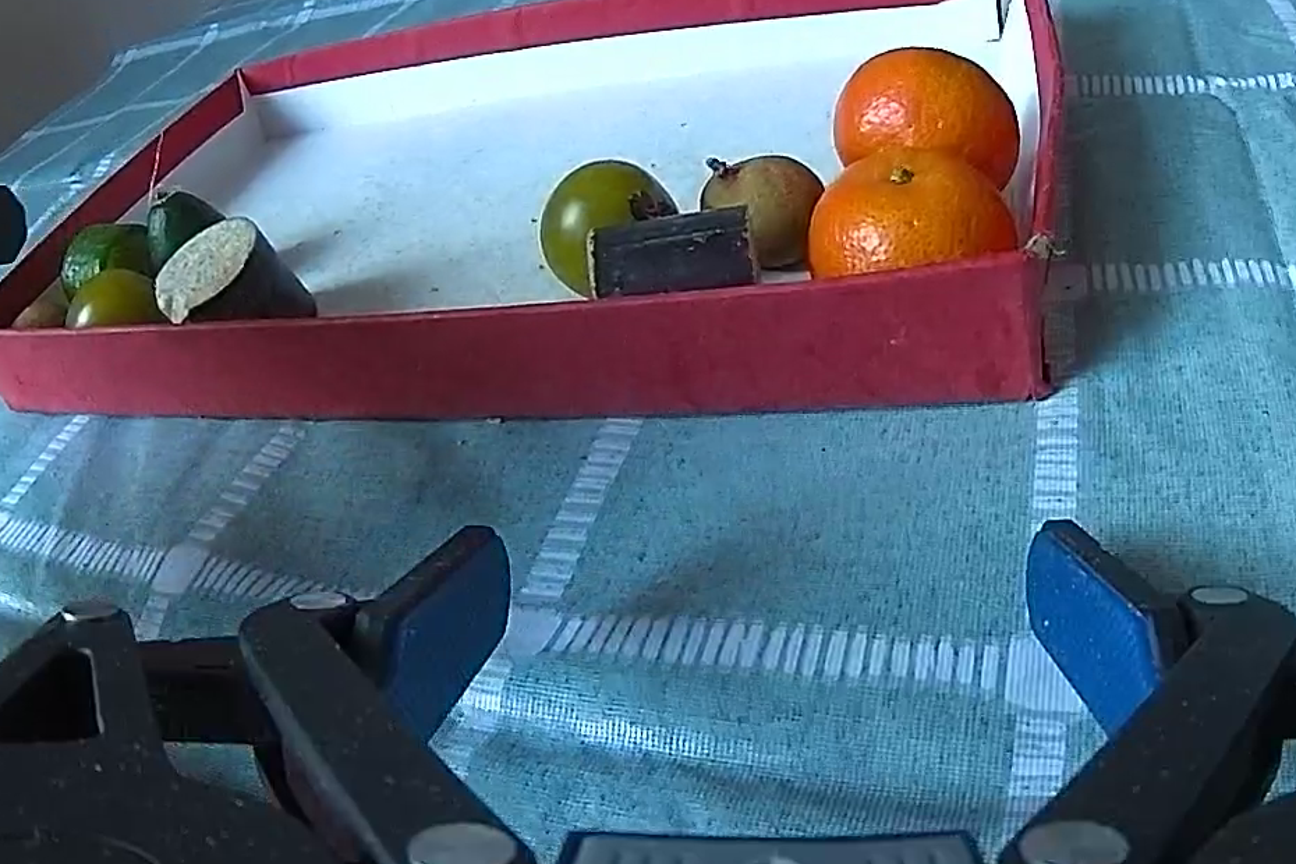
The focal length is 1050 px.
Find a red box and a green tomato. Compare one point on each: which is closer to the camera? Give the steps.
Red box: pixel (397, 167), depth ≈ 34.8 cm
Green tomato: pixel (606, 193), depth ≈ 23.8 cm
Comparison: 23.8 < 34.8
Closer to the camera: green tomato
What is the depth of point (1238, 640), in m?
0.083
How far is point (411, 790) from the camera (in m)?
0.062
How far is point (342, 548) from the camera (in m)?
0.201
